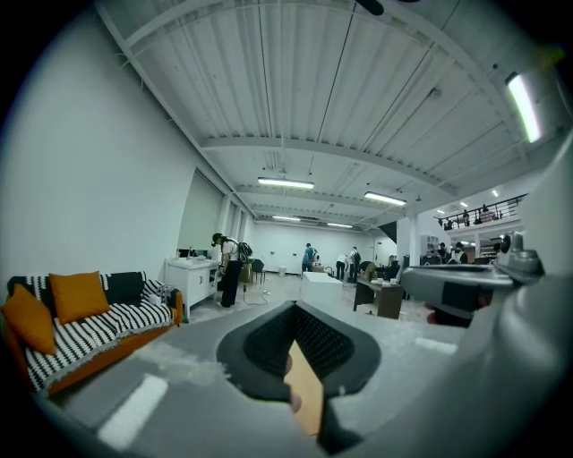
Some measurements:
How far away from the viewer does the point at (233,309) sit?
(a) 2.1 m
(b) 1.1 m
(a)
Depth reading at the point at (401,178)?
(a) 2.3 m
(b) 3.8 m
(a)
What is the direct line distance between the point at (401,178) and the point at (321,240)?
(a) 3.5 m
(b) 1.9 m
(a)
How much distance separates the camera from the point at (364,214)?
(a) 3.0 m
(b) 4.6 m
(b)
